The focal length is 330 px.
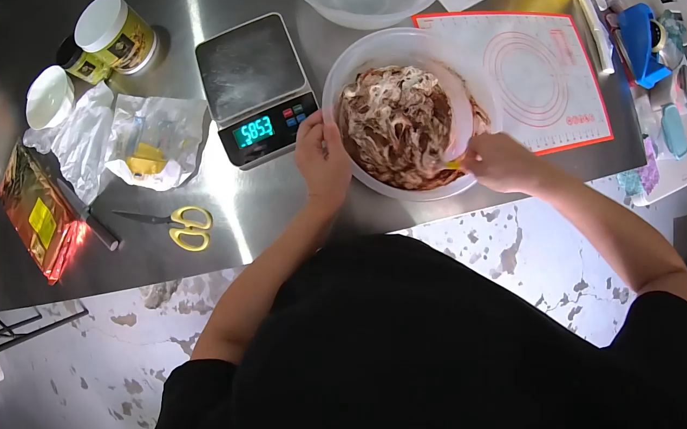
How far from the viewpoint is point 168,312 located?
1.36m

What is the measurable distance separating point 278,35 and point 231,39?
7.9 cm

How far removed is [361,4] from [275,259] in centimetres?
47.2

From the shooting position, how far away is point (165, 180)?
47.2 cm

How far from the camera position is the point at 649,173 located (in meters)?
0.59

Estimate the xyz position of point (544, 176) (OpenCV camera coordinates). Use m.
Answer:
(0.203, -0.039, 0.292)

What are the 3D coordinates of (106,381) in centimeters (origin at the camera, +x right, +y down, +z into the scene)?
(-144.1, 99.4, 142.4)

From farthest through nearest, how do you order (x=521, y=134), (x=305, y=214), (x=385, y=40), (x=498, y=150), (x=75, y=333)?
(x=75, y=333) > (x=521, y=134) > (x=385, y=40) > (x=305, y=214) > (x=498, y=150)

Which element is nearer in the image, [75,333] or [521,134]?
[521,134]

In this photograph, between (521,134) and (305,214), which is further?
(521,134)

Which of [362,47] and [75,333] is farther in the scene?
[75,333]

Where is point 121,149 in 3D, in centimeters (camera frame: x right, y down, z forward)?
(-38.1, -10.9, 46.7)

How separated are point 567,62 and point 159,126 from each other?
32.13 inches

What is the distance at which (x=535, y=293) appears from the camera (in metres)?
1.43

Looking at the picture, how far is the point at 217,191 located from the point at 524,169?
1559mm

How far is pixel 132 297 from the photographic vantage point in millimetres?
1380

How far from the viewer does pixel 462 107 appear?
0.48 m

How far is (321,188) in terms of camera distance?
1.281 feet

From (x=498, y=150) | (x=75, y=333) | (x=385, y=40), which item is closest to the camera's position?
(x=498, y=150)

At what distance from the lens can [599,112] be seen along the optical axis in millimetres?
536

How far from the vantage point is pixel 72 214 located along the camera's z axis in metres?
0.50

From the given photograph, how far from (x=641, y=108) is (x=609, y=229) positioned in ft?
2.42

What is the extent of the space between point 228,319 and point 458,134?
1.384 feet
